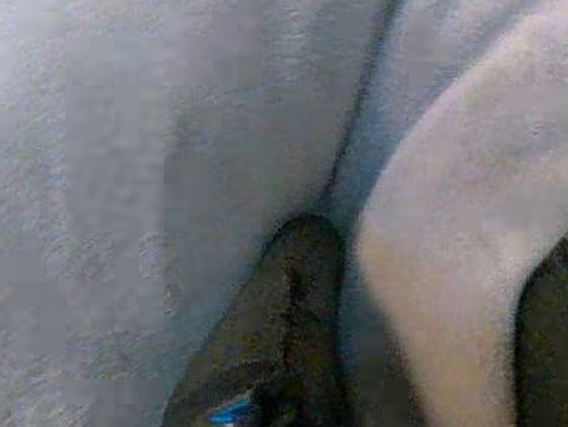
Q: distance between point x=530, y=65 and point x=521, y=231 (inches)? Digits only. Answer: 0.9
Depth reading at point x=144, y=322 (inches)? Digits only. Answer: 3.2
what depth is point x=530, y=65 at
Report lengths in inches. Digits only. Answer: 3.0
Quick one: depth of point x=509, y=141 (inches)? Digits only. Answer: 3.0
